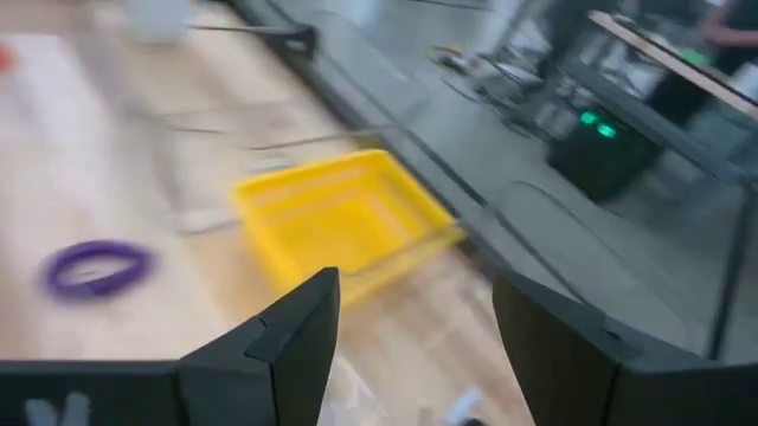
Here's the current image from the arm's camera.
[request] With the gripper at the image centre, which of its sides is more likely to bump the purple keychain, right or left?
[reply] left
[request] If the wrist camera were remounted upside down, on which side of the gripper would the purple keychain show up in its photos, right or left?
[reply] right
